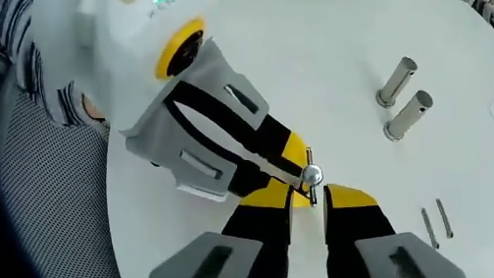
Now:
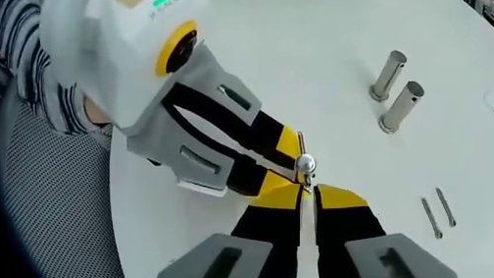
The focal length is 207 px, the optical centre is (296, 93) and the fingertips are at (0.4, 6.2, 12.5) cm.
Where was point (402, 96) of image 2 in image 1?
[410, 105]
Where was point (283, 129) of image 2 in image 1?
[290, 134]
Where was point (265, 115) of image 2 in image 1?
[272, 119]
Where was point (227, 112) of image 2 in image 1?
[233, 114]
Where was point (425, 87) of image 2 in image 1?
[434, 98]
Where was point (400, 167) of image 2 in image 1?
[402, 176]
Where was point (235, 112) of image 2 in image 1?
[241, 115]
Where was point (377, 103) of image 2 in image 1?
[383, 109]
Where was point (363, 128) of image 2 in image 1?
[367, 135]
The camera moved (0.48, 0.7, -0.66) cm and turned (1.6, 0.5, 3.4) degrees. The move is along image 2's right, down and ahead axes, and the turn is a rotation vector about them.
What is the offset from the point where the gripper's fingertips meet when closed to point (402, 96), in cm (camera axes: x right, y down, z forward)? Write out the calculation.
In image 1: (410, 105)
Lens distortion: too large to triangulate
Estimated depth ≈ 18.1 cm
Right of the camera ≈ 10.2 cm
Down from the camera ≈ 0.2 cm
From the fingertips = (right, down, depth) - fingertips = (10.2, 0.2, 18.1) - (0.4, 6.2, 12.5) = (9.8, -6.0, 5.6) cm
Between the fingers? no
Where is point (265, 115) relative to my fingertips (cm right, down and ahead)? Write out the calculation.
In image 1: (272, 119)
Lens distortion: small
With the camera's turn undone = (272, 119) rotated by (-1.6, -0.5, -3.4) degrees = (272, 126)
Shift in y = 126 - 115 = 11 px
Pixels from centre = 126 - 93 = 33 px
Depth = (focal length * move down - pixels from centre * move ahead) / shift = (207 * 0.7 - 33 * (-0.66)) / 11 = (144.9 - (-21.78)) / 11 = 166.68 / 11 = 15.2 cm
Right of the camera = (x - centre x) * depth / focal length = (265 - 296) * 15.2 / 207 = -2.3 cm
Down from the camera = (y - centre y) * depth / focal length = (115 - 93) * 15.2 / 207 = 1.6 cm
From the fingertips = (right, down, depth) - fingertips = (-2.3, 1.6, 15.2) - (0.4, 6.2, 12.5) = (-2.7, -4.6, 2.7) cm
Between the fingers? no
